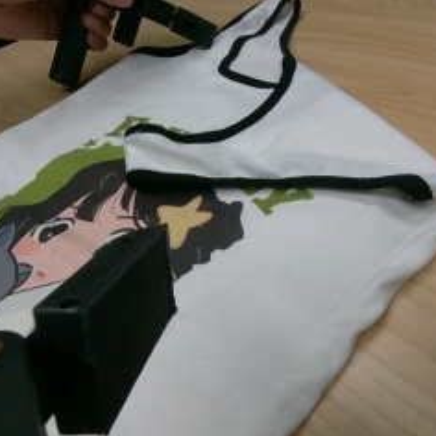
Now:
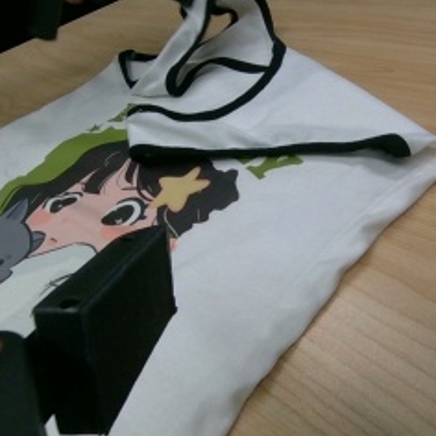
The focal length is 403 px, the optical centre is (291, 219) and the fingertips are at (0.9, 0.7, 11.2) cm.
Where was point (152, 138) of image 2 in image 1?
[151, 162]
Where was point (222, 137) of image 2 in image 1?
[226, 164]
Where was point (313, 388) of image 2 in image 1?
out of view
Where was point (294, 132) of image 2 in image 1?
[304, 162]
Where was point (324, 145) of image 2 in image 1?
[337, 179]
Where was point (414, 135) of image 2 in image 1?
out of view
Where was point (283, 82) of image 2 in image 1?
[293, 102]
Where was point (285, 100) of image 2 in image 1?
[295, 124]
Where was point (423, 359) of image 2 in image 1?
out of view
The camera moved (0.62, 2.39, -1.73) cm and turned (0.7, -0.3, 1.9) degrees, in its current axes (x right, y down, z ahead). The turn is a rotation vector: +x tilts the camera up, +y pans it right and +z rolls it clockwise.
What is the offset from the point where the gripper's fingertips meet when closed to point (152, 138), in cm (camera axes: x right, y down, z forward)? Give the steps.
Same point in image 1: (151, 162)
Lens distortion: small
Corrected for the turn = (151, 162) rotated by (-0.7, 0.3, -1.9) degrees = (152, 172)
Disparity in y = 172 - 138 = 34 px
Pixels from centre = 172 - 219 = -47 px
Depth = (focal length · move down - pixels from centre · move ahead) / disparity = (403 · 2.39 - (-47) · (-1.73)) / 34 = (963.17 - 81.31) / 34 = 881.86 / 34 = 25.9 cm
Right of the camera = (x - centre x) · depth / focal length = (152 - 291) · 25.9 / 403 = -8.9 cm
Down from the camera = (y - centre y) · depth / focal length = (138 - 219) · 25.9 / 403 = -5.2 cm
Offset = (right, down, depth) - fingertips = (-8.9, -5.2, 25.9) - (0.9, 0.7, 11.2) = (-9.8, -5.9, 14.7) cm
Between the fingers? no
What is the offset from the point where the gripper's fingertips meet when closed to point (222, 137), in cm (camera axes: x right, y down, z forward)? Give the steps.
Same point in image 1: (226, 164)
Lens distortion: small
Corrected for the turn = (226, 164) rotated by (-0.7, 0.3, -1.9) degrees = (227, 171)
Disparity in y = 171 - 137 = 34 px
Pixels from centre = 171 - 219 = -48 px
Depth = (focal length · move down - pixels from centre · move ahead) / disparity = (403 · 2.39 - (-48) · (-1.73)) / 34 = (963.17 - 83.04) / 34 = 880.13 / 34 = 25.9 cm
Right of the camera = (x - centre x) · depth / focal length = (222 - 291) · 25.9 / 403 = -4.4 cm
Down from the camera = (y - centre y) · depth / focal length = (137 - 219) · 25.9 / 403 = -5.3 cm
Offset = (right, down, depth) - fingertips = (-4.4, -5.3, 25.9) - (0.9, 0.7, 11.2) = (-5.3, -6.0, 14.7) cm
Between the fingers? no
